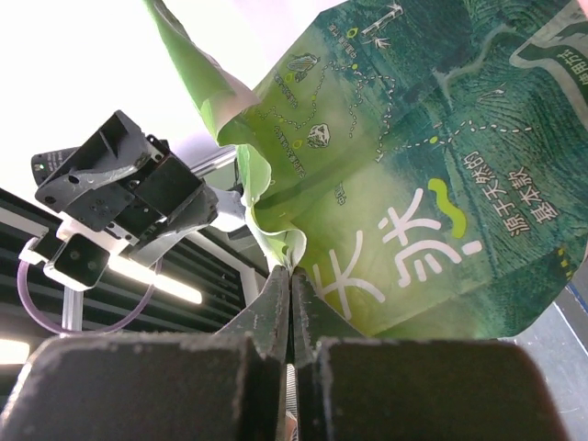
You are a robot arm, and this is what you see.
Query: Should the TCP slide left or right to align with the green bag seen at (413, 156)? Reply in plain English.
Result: Easy: right.
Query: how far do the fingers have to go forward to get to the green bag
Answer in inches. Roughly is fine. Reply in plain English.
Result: Approx. 1 inch.
